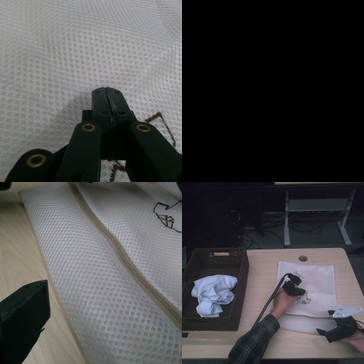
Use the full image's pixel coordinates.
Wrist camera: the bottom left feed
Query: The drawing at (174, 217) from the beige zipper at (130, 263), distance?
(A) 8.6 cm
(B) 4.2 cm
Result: (A)
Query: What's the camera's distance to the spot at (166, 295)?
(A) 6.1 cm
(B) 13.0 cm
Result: (B)
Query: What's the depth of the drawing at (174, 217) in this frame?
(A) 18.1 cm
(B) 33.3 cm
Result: (A)
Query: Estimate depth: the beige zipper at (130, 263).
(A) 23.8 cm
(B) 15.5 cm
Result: (B)
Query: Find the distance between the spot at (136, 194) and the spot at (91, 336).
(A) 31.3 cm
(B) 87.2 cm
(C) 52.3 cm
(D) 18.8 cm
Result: (D)
